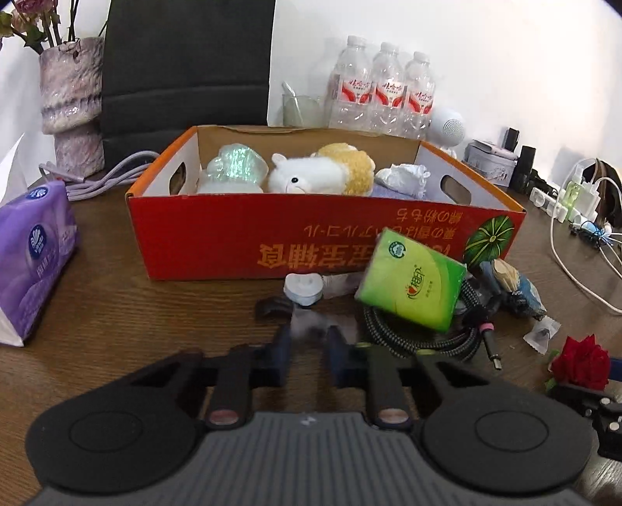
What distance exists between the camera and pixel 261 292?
0.660ft

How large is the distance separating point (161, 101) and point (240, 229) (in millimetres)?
288

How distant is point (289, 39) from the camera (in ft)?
1.251

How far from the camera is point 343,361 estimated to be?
97mm

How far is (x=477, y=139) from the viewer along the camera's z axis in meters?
0.538

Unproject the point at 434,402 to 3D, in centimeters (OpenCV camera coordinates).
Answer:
(3.4, 3.9, 6.8)

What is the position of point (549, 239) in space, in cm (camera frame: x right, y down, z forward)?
(37.9, -3.5, 34.3)

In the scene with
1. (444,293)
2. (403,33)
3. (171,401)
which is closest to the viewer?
(171,401)

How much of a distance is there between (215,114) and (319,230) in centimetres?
27.2

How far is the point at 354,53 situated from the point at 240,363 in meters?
0.487

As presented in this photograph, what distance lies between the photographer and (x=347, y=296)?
20.5 cm

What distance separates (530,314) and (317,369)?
18.4 cm

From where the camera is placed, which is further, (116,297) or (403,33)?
(403,33)

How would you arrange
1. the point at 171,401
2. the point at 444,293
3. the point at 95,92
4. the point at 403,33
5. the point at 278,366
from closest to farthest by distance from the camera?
1. the point at 171,401
2. the point at 278,366
3. the point at 444,293
4. the point at 95,92
5. the point at 403,33

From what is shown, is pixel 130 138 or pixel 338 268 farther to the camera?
pixel 130 138

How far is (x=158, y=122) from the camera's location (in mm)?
330

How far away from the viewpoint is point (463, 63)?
1.403ft

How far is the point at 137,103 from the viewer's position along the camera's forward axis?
0.307 metres

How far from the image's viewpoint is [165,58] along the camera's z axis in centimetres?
28.3

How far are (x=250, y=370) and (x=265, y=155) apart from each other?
0.327 m

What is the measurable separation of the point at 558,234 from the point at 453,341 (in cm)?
41.1

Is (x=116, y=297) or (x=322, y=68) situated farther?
(x=322, y=68)

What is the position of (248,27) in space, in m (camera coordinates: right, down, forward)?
(-0.081, -0.303, 0.281)
